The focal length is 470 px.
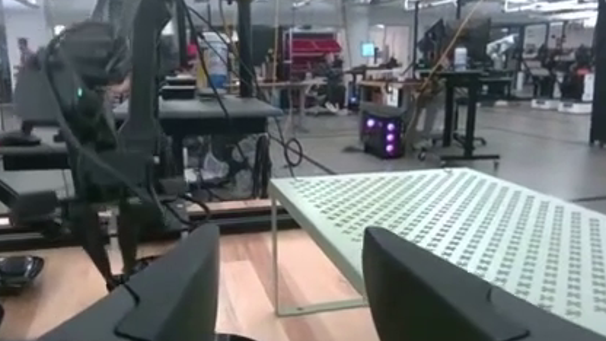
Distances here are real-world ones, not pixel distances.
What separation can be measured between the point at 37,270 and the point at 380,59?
4.815 meters

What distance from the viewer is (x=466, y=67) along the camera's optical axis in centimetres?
457.9

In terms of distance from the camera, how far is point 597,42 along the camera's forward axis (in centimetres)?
487.8

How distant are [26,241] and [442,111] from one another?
14.767ft

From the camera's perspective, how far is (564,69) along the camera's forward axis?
5.397 m

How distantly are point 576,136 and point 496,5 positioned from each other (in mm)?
1625

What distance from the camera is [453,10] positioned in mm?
5229

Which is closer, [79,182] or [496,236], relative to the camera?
[496,236]

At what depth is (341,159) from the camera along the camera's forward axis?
431.7 cm

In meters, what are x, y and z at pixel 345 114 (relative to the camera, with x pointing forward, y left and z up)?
(5.080, -0.435, 0.591)

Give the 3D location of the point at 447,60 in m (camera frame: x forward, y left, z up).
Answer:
(4.637, -1.348, 1.038)

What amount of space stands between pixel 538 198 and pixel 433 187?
0.286 feet

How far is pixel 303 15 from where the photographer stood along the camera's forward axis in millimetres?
5046

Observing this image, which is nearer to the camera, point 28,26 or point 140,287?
point 140,287

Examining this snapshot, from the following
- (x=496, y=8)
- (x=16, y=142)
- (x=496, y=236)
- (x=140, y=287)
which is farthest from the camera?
(x=496, y=8)

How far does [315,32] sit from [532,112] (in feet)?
8.570

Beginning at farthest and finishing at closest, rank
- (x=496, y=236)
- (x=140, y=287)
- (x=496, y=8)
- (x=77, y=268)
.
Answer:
(x=496, y=8) → (x=77, y=268) → (x=496, y=236) → (x=140, y=287)

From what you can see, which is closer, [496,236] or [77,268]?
[496,236]

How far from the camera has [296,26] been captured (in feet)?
16.169

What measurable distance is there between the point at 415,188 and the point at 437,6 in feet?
17.278

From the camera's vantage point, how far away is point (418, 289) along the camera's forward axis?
0.081 metres

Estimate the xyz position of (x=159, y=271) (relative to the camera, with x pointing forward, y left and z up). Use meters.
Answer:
(0.079, 0.025, -0.017)

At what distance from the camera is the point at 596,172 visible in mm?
4017
